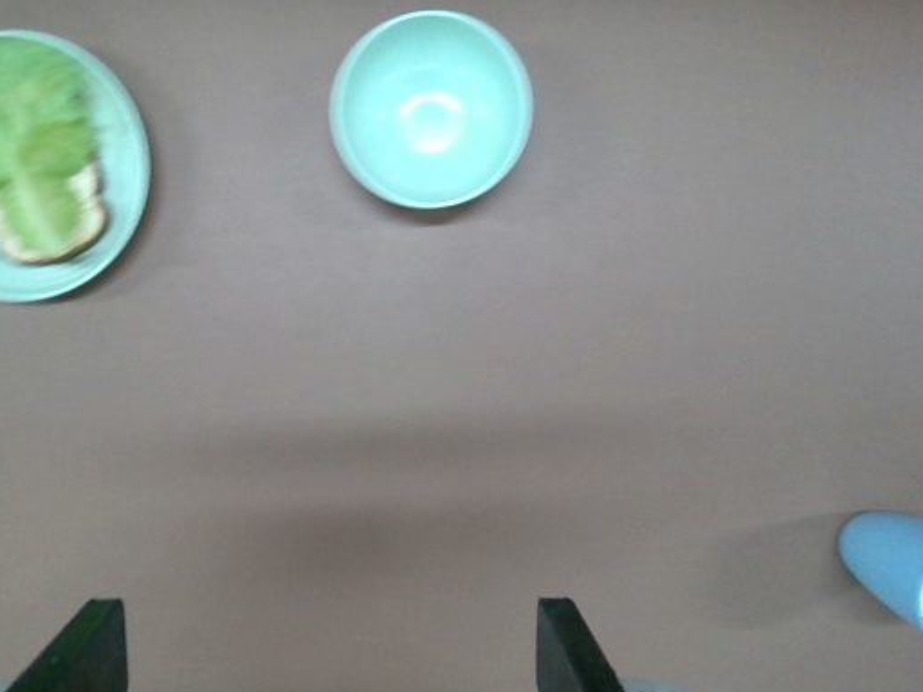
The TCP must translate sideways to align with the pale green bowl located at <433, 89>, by 5.2 centimetres to the right.
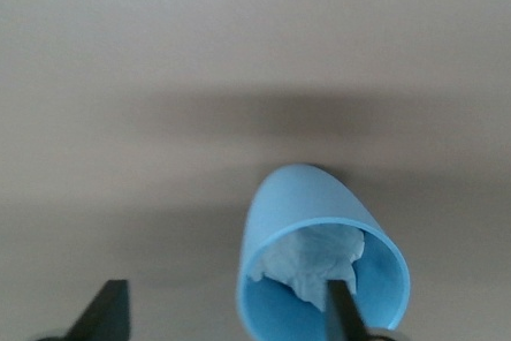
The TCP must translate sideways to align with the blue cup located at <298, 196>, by 3.3 centimetres to the right.
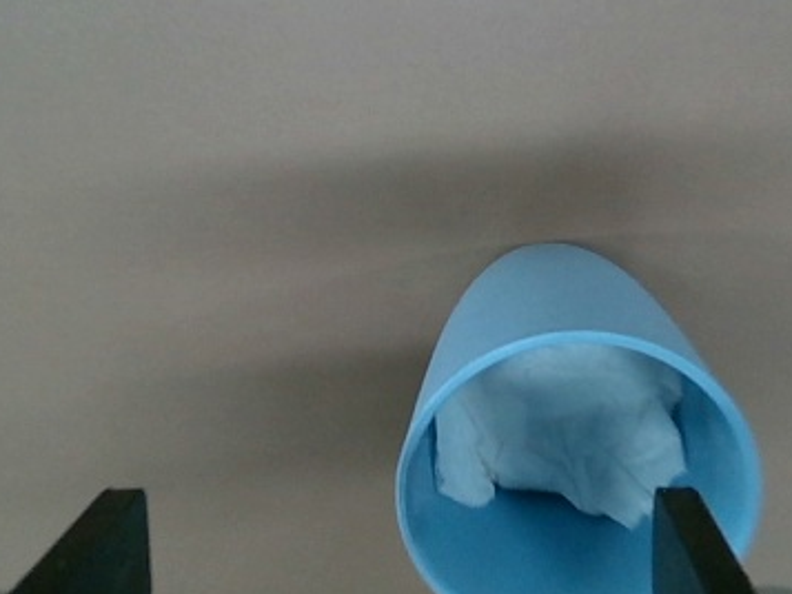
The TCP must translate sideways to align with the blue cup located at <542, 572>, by 3.2 centimetres to the right.
